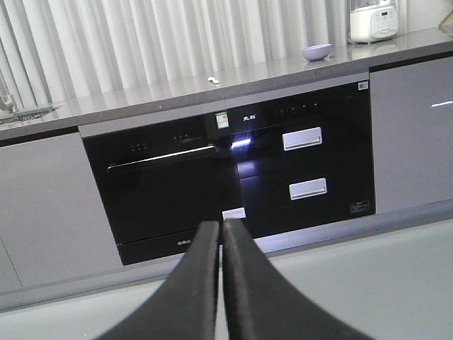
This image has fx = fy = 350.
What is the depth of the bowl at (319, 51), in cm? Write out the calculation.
True size ≈ 11.5 cm
Edge pixels: (303, 55), (329, 50)
Size in pixels = √((329 − 303)² + (55 − 50)²) = 26 px
Distance from the camera = focal length × true size ÷ size in pixels = 350 × 11.5 ÷ 26 = 154.8 cm
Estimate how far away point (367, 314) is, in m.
1.260
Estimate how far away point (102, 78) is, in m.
2.001
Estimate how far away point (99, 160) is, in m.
1.446
